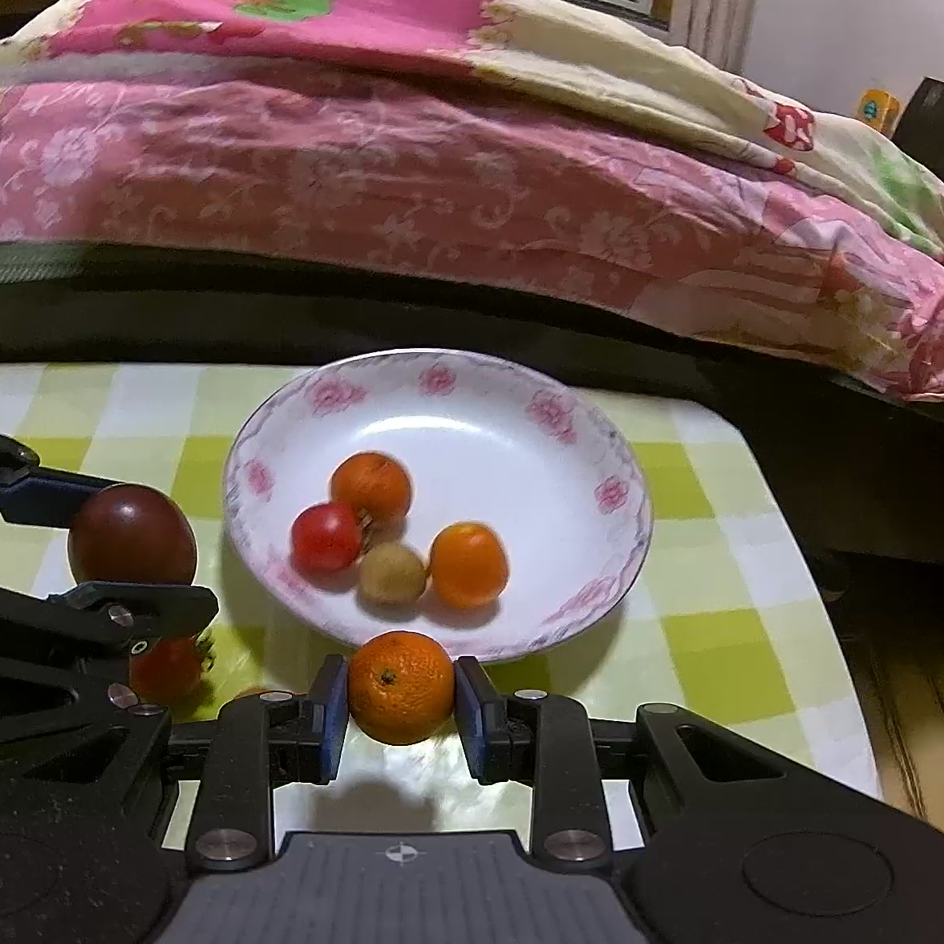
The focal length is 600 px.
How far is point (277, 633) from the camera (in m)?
0.234
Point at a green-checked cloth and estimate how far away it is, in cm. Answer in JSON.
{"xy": [723, 628], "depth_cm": 24.4}
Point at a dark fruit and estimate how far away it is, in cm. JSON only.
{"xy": [131, 534], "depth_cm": 15.6}
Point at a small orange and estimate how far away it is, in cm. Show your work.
Position in the image: (399, 675)
Edges: (400, 631), (400, 744)
Size in the image = 744 − 631 = 113 px
True size ≈ 2.7 cm
Distance = focal length × true size / size in the image = 600 × 2.7 / 113 = 14.3 cm
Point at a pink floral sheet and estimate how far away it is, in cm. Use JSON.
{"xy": [309, 161], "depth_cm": 27.6}
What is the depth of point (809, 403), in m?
0.346
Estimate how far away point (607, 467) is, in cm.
27.1
